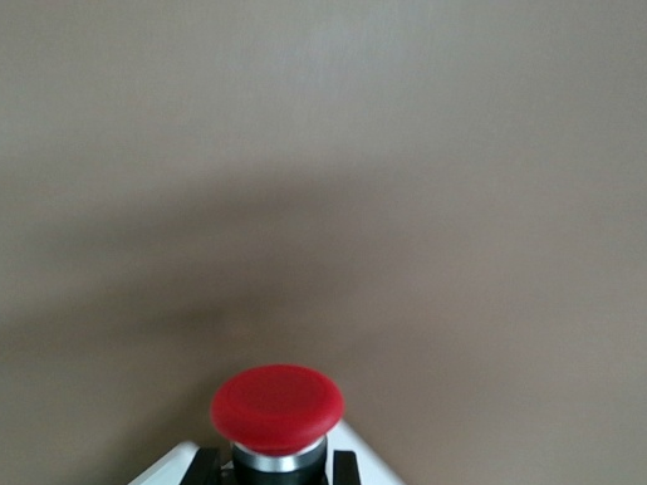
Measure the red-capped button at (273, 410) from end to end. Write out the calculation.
Physical size ≈ 3.9 cm
Endpoints: (211, 410), (342, 410)
Size in the image = 342 − 211 = 131 px
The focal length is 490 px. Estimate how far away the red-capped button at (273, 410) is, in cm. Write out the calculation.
Depth = focal length × physical size / size in the image = 490 × 3.9 / 131 = 14.6 cm
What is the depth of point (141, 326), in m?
0.367
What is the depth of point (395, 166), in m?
0.330
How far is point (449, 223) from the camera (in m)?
0.346
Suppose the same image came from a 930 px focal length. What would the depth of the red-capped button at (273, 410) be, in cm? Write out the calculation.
Depth = focal length × physical size / size in the image = 930 × 3.9 / 131 = 27.7 cm
